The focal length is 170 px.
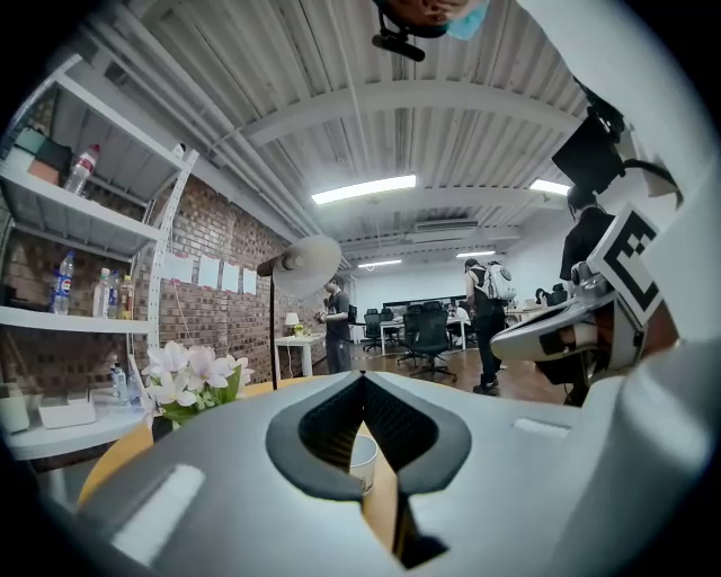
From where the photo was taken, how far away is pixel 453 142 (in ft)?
5.07

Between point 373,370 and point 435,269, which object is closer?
point 373,370

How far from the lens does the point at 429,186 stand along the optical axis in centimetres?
239.7

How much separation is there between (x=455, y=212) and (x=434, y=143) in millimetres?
1900

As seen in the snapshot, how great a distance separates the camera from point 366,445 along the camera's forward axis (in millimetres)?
218

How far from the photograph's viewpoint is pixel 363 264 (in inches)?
186.13

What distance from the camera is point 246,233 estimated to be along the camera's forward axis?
1774 mm

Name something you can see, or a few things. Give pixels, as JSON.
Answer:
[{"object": "cup", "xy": [363, 460]}]

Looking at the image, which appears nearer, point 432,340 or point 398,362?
point 432,340

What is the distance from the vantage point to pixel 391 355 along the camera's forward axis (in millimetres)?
3740

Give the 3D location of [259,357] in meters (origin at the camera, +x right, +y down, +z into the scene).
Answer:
(-1.188, 0.842, 1.789)

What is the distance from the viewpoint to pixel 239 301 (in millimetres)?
1614

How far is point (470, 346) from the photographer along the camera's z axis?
3.43m

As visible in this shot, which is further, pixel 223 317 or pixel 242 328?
pixel 242 328

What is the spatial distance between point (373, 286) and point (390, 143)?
374.4 centimetres

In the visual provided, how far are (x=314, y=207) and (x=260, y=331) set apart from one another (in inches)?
84.04

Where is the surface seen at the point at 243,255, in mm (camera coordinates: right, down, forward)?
(-1328, -379, 1734)

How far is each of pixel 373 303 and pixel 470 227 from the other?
10.502ft
